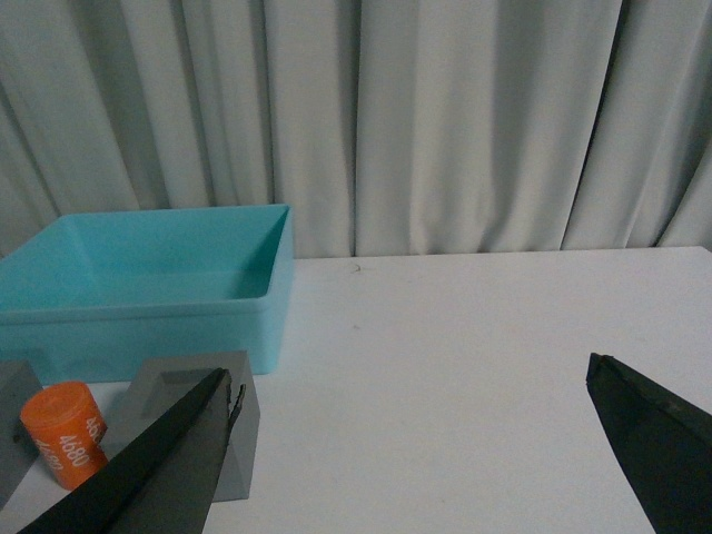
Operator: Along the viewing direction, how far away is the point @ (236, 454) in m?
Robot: 0.326
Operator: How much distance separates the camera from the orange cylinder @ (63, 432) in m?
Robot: 0.329
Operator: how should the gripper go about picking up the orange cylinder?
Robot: grip it gently around its sides and lift it clear of the grey blocks next to it.
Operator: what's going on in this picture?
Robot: a gripper is over a white table with a light blue bin, grey blocks and a small orange cylinder on the left, with pale grey curtains behind.
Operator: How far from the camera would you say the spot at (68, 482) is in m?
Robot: 0.357
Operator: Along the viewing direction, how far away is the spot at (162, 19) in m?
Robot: 0.510
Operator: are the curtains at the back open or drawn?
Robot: drawn shut
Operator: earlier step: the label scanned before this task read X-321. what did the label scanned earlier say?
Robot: the label scanned earlier read X-321.
